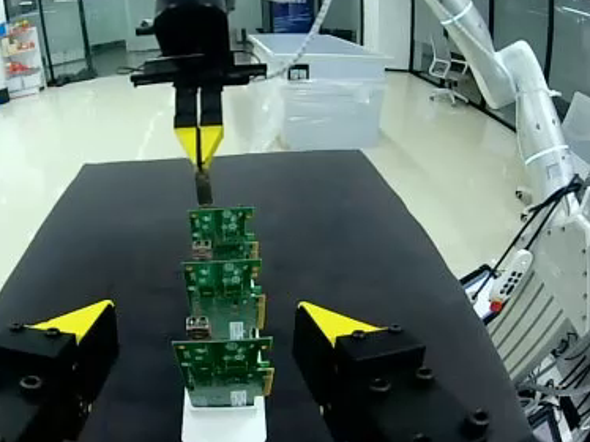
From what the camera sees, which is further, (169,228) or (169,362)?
(169,228)

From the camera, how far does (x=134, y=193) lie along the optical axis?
60.3 centimetres

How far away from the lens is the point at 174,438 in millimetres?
259

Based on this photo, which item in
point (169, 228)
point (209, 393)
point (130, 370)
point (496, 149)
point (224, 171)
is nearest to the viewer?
point (209, 393)

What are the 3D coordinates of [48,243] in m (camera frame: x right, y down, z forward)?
(-0.410, 0.051, 0.449)

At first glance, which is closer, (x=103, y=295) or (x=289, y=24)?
(x=103, y=295)

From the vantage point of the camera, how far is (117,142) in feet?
8.665

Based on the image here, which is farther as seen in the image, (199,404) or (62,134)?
(62,134)

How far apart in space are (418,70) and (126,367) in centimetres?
598.1

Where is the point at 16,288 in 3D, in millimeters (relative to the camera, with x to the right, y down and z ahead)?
(-401, 116, 359)

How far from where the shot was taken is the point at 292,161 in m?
0.760

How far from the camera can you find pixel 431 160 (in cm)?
272.9

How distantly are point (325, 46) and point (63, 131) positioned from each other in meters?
2.883

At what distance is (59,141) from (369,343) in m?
3.582

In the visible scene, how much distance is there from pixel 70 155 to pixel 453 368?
10.103ft

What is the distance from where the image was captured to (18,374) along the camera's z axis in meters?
0.055

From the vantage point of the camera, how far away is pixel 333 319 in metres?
0.106

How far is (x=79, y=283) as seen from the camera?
0.397 m

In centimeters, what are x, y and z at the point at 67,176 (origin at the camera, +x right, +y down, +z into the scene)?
(-176.0, -32.4, 213.2)

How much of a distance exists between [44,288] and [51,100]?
530.3 centimetres

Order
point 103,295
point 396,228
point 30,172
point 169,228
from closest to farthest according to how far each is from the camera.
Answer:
point 103,295
point 169,228
point 396,228
point 30,172

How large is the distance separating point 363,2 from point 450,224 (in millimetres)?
4305

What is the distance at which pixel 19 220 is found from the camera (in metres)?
1.641
